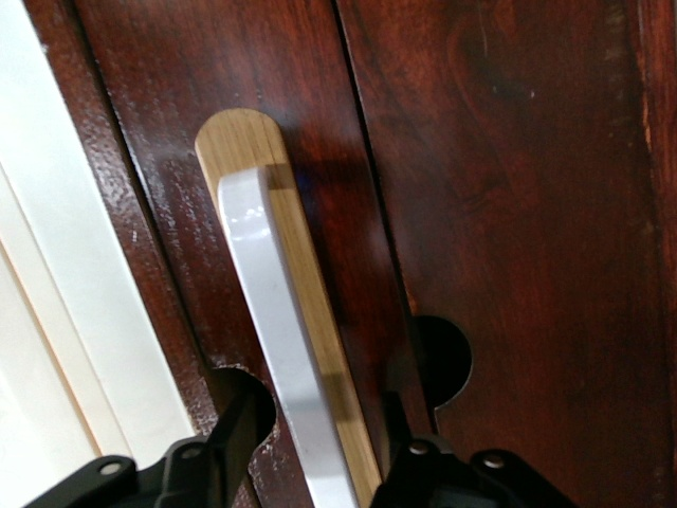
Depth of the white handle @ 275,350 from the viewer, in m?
approx. 0.125 metres

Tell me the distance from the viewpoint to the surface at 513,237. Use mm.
approx. 152 millimetres

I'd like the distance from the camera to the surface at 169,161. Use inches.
approx. 5.5 inches

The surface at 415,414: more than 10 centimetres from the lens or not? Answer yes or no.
yes

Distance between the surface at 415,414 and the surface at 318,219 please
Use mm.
approx. 89 millimetres

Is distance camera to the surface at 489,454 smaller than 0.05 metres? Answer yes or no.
no

